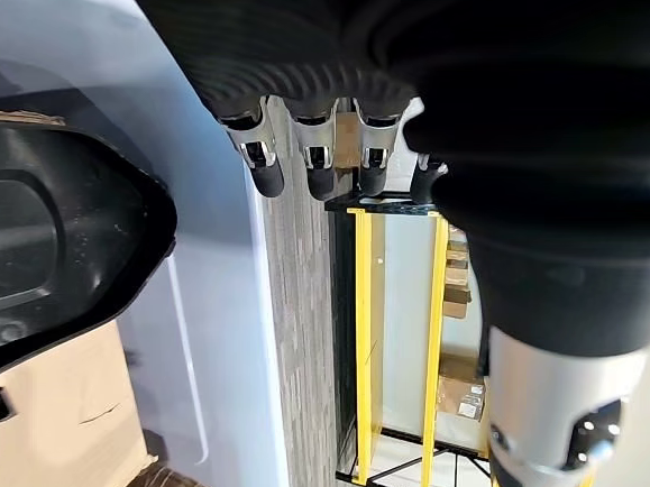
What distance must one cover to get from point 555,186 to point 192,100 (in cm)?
24.0

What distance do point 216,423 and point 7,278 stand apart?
208mm

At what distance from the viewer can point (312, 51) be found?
76 millimetres

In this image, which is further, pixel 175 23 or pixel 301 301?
pixel 301 301

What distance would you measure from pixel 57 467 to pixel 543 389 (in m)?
0.29

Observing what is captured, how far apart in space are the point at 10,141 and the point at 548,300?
0.830 feet

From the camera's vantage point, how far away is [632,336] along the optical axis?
5.8cm

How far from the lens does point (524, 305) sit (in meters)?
0.06

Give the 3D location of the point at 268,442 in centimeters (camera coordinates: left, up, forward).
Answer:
(5.1, -18.0, 30.7)

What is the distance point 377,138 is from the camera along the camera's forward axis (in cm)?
14.1

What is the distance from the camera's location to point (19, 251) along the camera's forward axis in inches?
7.90

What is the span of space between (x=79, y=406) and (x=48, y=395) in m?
0.03

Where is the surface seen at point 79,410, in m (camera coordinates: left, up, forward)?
(0.167, -0.114, 0.237)

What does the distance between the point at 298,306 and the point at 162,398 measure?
83.1 cm

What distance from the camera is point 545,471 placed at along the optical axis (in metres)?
0.08

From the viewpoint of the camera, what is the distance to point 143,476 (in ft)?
0.98

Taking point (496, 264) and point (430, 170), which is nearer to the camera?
point (496, 264)

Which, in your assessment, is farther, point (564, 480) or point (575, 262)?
point (564, 480)

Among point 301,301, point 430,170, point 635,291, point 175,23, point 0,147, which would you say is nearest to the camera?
point 635,291

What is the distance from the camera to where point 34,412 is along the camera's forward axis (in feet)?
0.69

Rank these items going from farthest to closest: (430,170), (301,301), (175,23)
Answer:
(301,301) → (430,170) → (175,23)

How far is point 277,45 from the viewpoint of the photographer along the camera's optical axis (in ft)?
0.25

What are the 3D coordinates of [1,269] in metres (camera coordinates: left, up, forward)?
(0.173, -0.015, 0.194)
